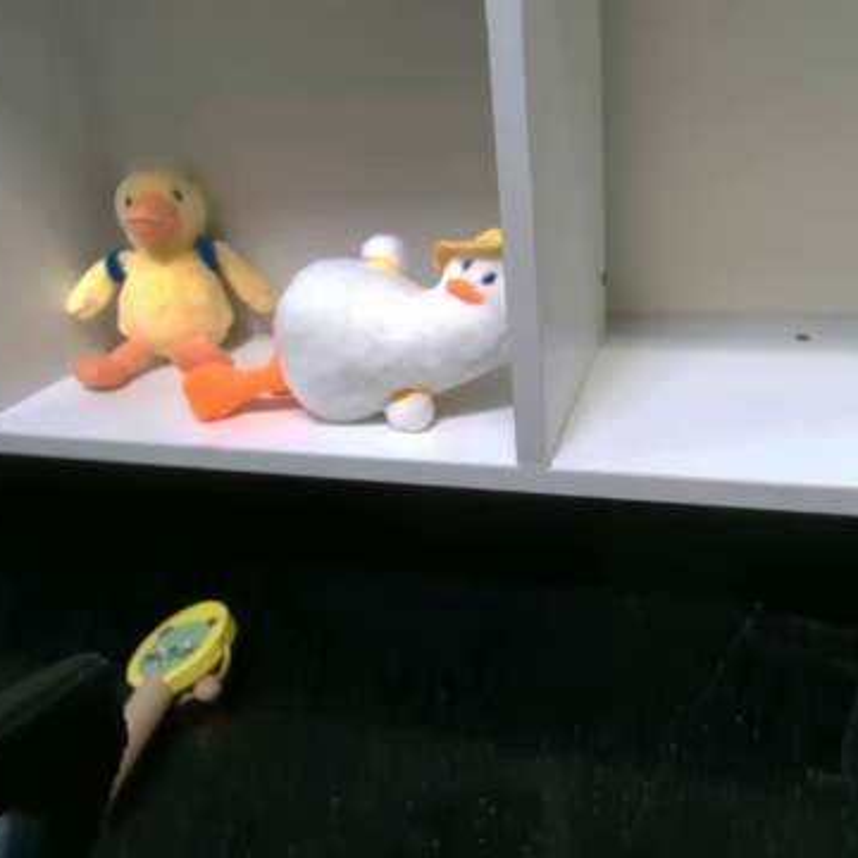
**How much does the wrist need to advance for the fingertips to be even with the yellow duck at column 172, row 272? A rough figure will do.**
15 inches

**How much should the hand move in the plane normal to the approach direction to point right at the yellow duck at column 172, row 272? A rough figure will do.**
8 inches left and 2 inches down

